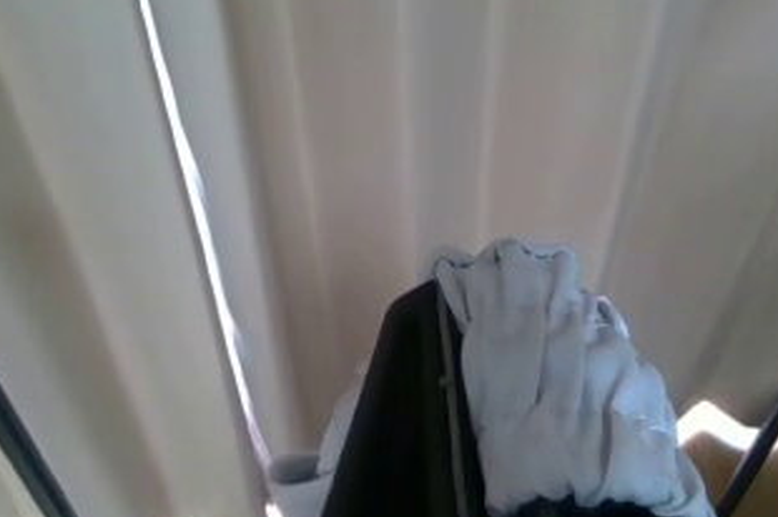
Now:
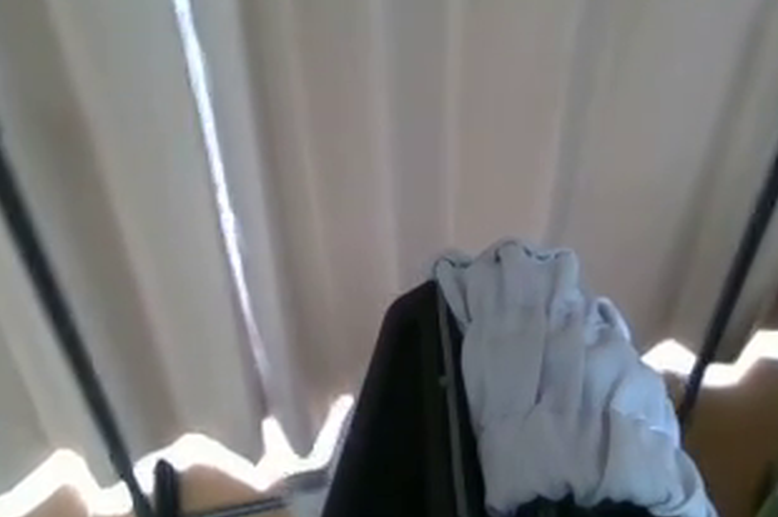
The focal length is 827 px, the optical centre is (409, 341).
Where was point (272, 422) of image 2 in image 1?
[275, 511]
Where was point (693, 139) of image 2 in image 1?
[755, 207]
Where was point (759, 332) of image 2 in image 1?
out of view
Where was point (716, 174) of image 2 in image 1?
[776, 241]
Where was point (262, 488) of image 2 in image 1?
out of view
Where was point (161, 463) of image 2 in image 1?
out of view
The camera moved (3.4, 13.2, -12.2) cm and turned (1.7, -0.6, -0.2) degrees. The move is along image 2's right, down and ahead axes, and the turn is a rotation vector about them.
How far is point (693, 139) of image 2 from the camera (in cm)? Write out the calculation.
Same point in image 1: (755, 207)
Lens distortion: small
With the camera's turn undone = (755, 207) rotated by (-1.7, 0.6, 0.2) degrees = (764, 233)
Disparity in y = 233 - 139 = 94 px
Pixels from centre = 233 - 341 = -108 px
Depth = (focal length × move down - pixels from centre × move ahead) / disparity = (827 × 13.2 - (-108) × (-12.2)) / 94 = (10916.4 - 1317.6) / 94 = 9598.8 / 94 = 102.1 cm
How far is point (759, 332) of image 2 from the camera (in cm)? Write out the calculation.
Same point in image 1: out of view, so can't triangulate
Depth ≈ 138.1 cm
